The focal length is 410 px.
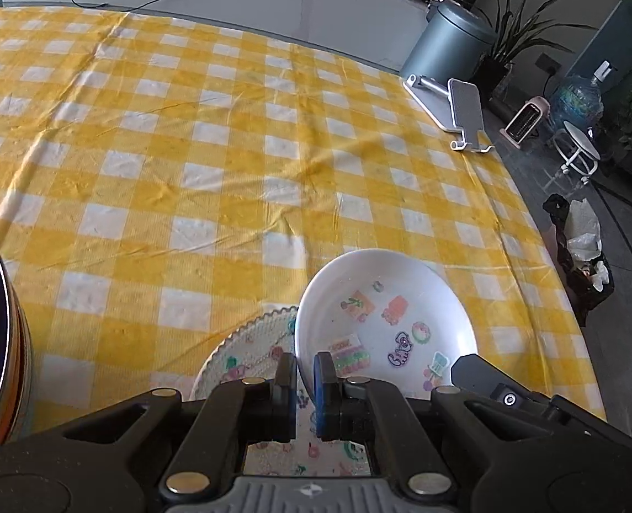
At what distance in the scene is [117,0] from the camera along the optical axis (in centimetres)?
119.2

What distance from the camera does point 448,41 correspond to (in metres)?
1.315

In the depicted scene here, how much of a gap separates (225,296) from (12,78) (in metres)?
0.317

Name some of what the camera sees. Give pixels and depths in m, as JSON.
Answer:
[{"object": "white plate", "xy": [385, 322], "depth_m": 0.192}, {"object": "yellow checked tablecloth", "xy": [197, 161], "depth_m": 0.317}, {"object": "grey phone stand", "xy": [462, 109], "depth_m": 0.489}]

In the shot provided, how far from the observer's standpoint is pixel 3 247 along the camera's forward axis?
0.212 meters

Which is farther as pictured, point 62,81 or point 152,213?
point 62,81

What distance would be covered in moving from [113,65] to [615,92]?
109.53 inches

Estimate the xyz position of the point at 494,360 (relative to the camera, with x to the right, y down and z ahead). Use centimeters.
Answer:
(14.6, 8.4, 30.7)

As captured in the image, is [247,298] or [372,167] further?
[372,167]

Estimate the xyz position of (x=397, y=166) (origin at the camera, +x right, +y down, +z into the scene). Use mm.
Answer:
(85, -93, 416)

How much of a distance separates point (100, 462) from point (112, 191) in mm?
253

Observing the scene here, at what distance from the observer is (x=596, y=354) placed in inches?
42.13

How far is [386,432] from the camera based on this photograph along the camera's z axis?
76 millimetres

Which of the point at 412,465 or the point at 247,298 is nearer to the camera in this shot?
the point at 412,465

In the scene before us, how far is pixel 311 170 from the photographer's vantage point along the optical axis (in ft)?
1.177

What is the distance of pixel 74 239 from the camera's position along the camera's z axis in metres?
0.237

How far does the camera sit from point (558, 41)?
5.725 feet

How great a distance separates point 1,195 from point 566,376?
1.668ft
